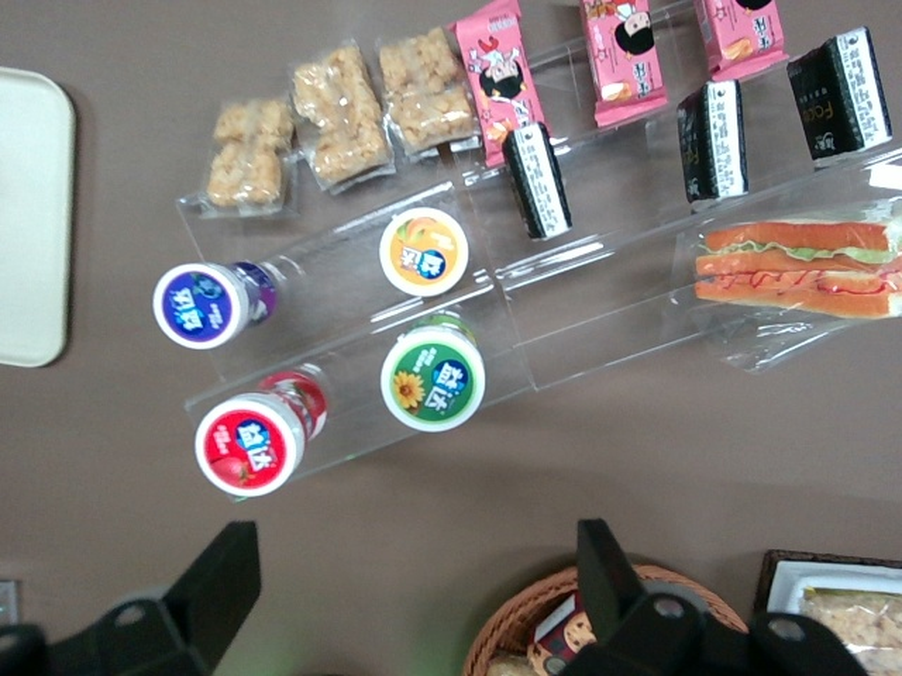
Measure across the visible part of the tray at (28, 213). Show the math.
True size ≈ 26.6 cm
Opposite edges: (38, 73), (38, 366)
Size in pixels = 366 − 73 = 293 px
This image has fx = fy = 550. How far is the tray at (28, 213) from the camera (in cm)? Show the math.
Distance from the camera = focal length × true size / size in pixels = 550 × 26.6 / 293 = 49.9 cm
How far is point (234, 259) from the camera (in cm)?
50.5
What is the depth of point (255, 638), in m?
0.565
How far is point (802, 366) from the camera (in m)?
0.518
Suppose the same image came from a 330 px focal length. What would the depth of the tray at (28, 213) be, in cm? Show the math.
Distance from the camera = focal length × true size / size in pixels = 330 × 26.6 / 293 = 30.0 cm
